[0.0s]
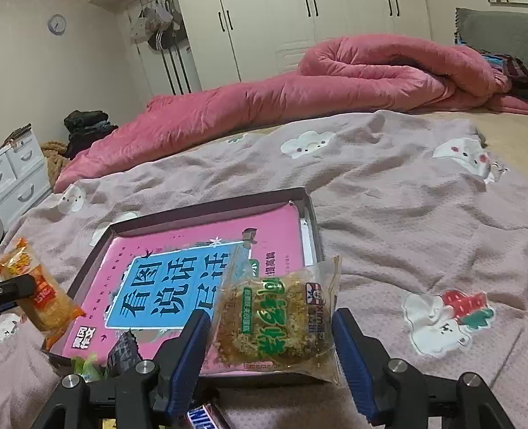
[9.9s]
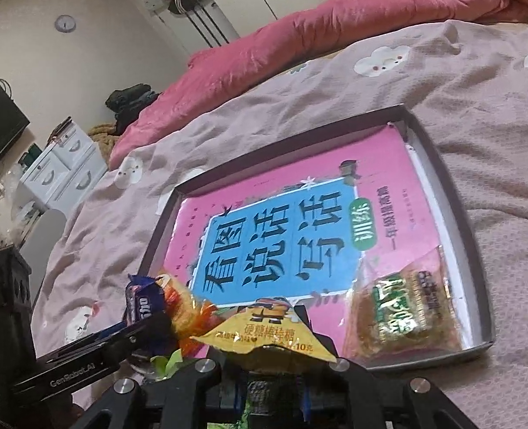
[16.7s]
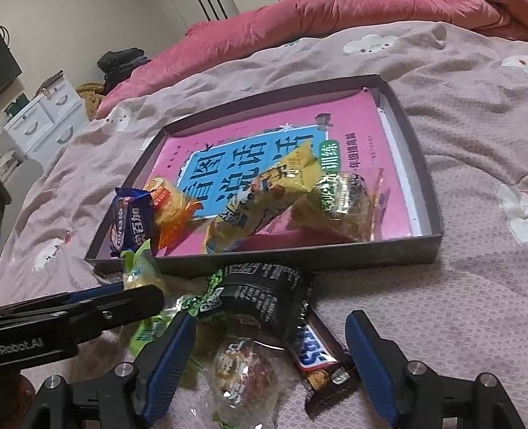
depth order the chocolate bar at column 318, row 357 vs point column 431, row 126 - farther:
point column 431, row 126
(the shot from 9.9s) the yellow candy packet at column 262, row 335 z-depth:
8.1 centimetres
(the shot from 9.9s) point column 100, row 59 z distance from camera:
183.2 centimetres
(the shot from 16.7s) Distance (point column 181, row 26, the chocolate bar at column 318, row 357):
364.4 centimetres
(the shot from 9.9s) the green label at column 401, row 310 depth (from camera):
11.4 centimetres
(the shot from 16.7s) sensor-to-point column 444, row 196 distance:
16.4 centimetres
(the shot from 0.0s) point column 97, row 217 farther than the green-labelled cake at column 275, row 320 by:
35.7 centimetres
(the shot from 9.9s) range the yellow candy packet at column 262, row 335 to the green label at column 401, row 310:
7.7 centimetres
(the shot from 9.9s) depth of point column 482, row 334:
9.3 centimetres
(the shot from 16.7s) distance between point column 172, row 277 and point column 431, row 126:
26.4 centimetres
